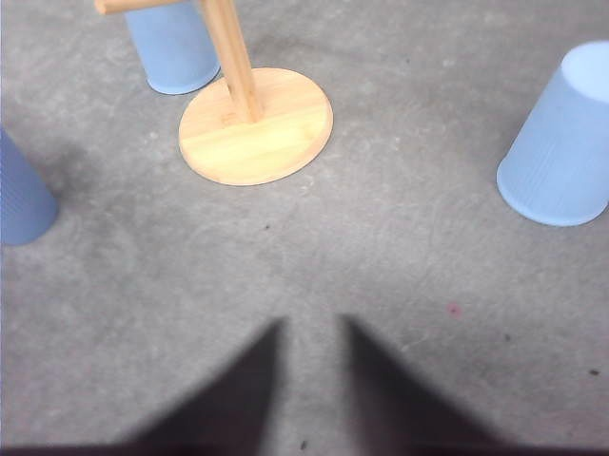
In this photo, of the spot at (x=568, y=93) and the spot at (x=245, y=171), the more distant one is the spot at (x=245, y=171).
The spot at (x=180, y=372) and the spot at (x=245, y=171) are 17.3 cm apart.
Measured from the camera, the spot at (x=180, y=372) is 29.8 cm away.
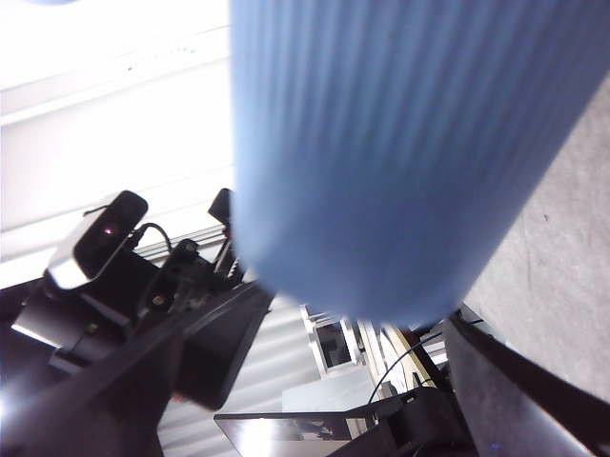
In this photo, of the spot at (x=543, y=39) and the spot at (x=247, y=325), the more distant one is the spot at (x=247, y=325).
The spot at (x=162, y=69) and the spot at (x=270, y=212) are 179.8 cm apart.
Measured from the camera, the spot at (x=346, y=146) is 8.3 cm away.
